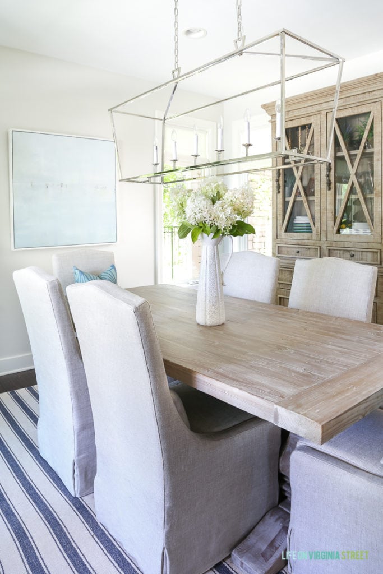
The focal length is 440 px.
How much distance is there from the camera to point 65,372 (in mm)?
1818

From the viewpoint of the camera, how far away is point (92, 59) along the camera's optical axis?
371cm

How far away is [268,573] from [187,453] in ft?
1.69

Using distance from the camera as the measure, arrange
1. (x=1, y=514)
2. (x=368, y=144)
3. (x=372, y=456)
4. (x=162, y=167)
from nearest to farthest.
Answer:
(x=372, y=456), (x=1, y=514), (x=162, y=167), (x=368, y=144)

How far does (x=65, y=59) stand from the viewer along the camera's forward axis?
371cm

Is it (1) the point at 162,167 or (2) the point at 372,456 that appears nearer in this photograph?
(2) the point at 372,456

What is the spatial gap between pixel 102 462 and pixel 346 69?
12.5 feet

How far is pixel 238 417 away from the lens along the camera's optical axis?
5.39 ft

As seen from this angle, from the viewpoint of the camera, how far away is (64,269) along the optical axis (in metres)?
3.22

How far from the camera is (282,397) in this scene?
1191 millimetres

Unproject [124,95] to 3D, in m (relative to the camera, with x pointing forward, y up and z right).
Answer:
(4.13, 1.81, -0.63)

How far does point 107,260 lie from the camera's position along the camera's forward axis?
3.48 m

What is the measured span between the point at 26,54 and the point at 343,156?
8.78ft

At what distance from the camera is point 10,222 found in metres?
3.51

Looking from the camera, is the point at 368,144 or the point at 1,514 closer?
the point at 1,514

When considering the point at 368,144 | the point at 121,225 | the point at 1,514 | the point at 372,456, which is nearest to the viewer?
the point at 372,456

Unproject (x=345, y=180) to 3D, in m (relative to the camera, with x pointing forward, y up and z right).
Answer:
(3.59, 0.87, 1.26)

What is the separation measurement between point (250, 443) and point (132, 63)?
3453 mm

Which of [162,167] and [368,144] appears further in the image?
[368,144]

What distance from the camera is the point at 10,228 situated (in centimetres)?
352

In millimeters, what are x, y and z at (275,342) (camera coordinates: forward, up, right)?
(1749, -220, 335)

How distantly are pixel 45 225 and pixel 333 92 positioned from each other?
258 cm

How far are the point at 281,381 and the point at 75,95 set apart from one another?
11.2 feet
